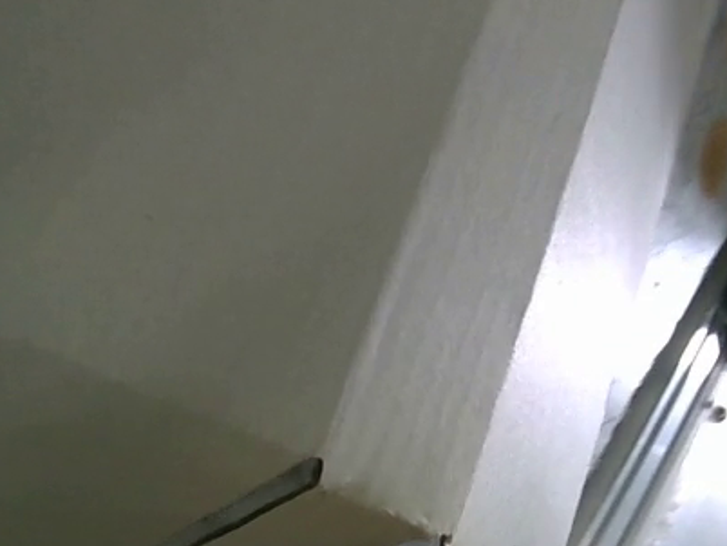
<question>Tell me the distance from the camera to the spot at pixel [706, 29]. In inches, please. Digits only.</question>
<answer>11</answer>
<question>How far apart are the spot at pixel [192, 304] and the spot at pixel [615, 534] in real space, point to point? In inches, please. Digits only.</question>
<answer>11</answer>
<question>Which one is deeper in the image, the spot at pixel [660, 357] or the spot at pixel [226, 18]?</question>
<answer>spot at pixel [660, 357]</answer>
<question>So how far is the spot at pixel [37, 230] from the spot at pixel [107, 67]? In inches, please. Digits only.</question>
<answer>1</answer>
